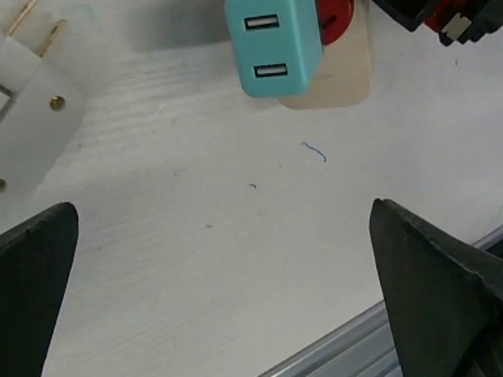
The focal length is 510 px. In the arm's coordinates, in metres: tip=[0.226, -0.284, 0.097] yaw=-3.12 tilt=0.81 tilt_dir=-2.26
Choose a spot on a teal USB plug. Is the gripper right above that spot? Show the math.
Teal USB plug: pixel (272, 9)
Going straight down, the gripper lands at: (115, 136)
Gap right in the image ~ 0.031 m
Gap up in the image ~ 0.055 m
Image right, in the arm's axes = (cos(yaw), sin(yaw)) = (cos(-3.12), sin(-3.12)) = (-1.000, -0.022)
Image up, in the arm's axes = (-sin(yaw), cos(yaw)) = (0.022, -1.000)
Move = gap right * image right + gap up * image up = 0.031 * (-1.000, -0.022) + 0.055 * (0.022, -1.000) = (-0.030, -0.056) m
New position = tip + move = (0.226, -0.284) + (-0.030, -0.056) = (0.196, -0.340) m
Length of the move = sqrt((-0.030)**2 + (-0.056)**2) = 0.064 m
Lined up (within 0.02 m)? 0.064 >= 0.02, so no
